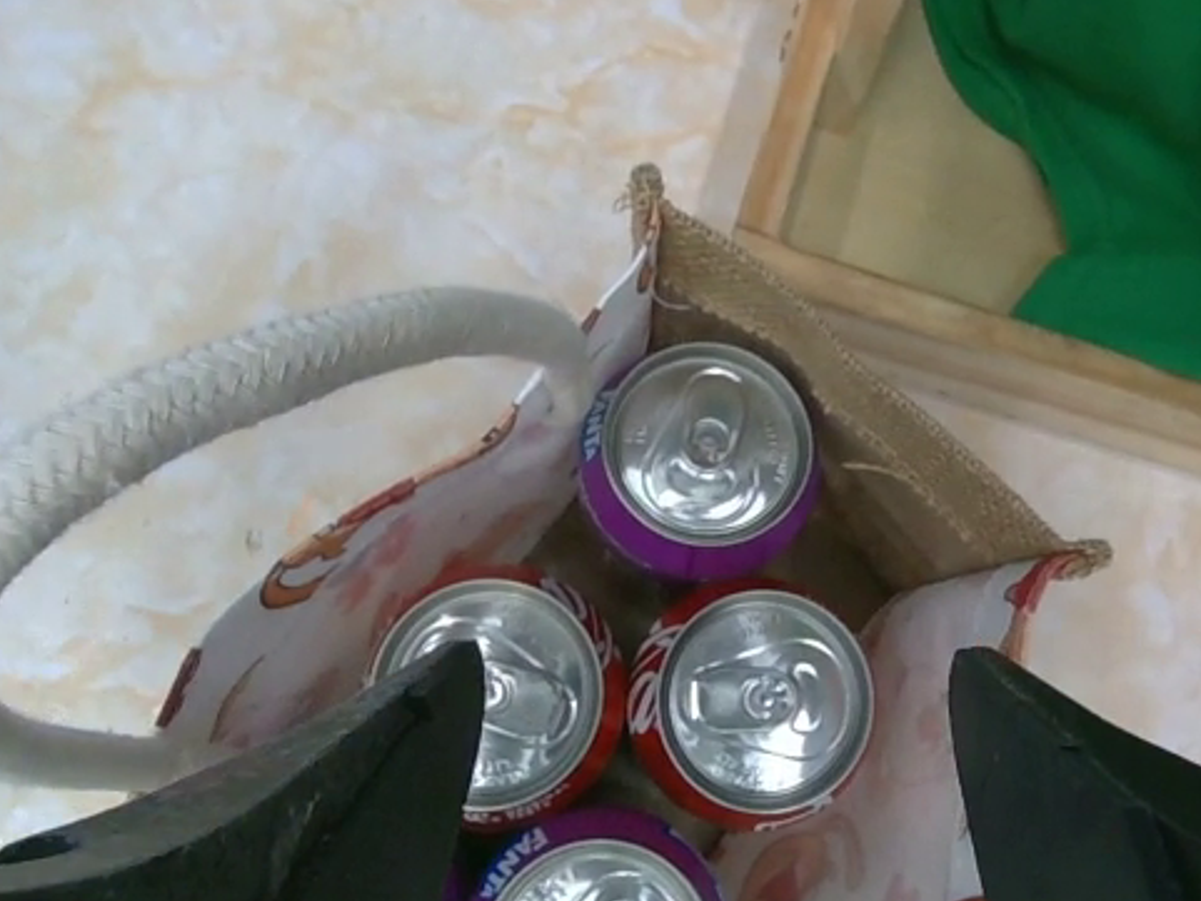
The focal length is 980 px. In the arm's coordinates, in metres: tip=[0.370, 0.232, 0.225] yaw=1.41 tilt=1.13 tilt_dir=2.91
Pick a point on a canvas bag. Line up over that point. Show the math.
Canvas bag: at (930, 465)
Spot straight below the gripper: (668, 698)
Error right in the picture: about 0.058 m
Error up in the picture: about 0.053 m
Picture right, in the arm's axes = (cos(yaw), sin(yaw)) = (cos(1.41), sin(1.41)) = (0.160, 0.987)
Picture up, in the arm's axes = (-sin(yaw), cos(yaw)) = (-0.987, 0.160)
Move = error right * picture right + error up * picture up = 0.058 * (0.160, 0.987) + 0.053 * (-0.987, 0.160) = (-0.043, 0.066) m
Target = tip + move = (0.370, 0.232) + (-0.043, 0.066) = (0.327, 0.298) m
Length of the move = sqrt((-0.043)^2 + 0.066^2) = 0.079 m
Already lined up (within 0.02 m)? 0.079 >= 0.02, so no
